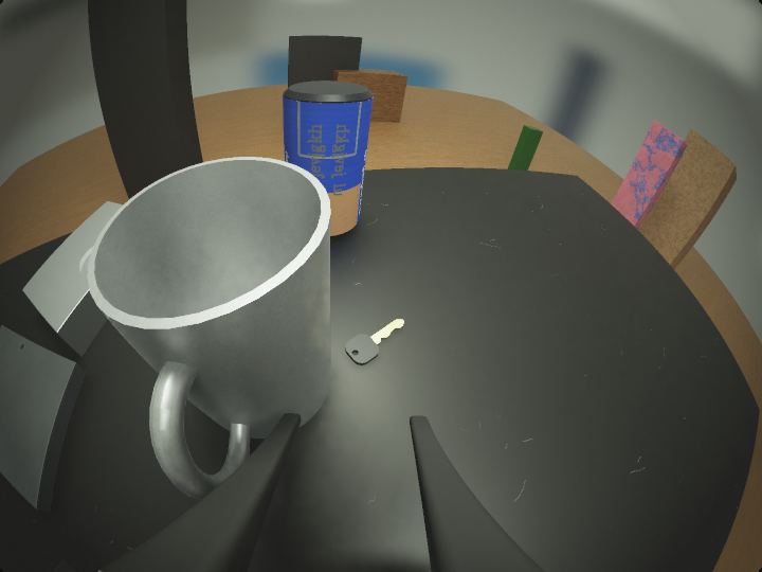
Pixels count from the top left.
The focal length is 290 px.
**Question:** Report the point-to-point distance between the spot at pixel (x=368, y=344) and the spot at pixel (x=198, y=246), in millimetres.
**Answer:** Roughly 115 millimetres.

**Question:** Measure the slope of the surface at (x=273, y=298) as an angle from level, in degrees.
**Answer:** Roughly 90°.

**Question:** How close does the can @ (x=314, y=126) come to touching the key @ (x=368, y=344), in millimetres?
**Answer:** Roughly 93 millimetres.

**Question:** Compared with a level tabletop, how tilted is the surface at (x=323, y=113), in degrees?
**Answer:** Roughly 90°.

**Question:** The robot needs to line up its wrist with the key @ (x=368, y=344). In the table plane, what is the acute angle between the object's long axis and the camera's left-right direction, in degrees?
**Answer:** Roughly 41°.

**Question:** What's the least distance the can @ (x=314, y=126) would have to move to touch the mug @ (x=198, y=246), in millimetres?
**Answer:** Roughly 78 millimetres.

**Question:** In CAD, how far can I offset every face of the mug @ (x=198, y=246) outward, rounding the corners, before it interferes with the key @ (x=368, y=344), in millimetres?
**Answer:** Roughly 10 millimetres.

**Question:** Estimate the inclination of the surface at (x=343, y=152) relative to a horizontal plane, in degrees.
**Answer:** Roughly 90°.

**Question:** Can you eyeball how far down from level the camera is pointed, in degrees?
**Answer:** Roughly 48°.

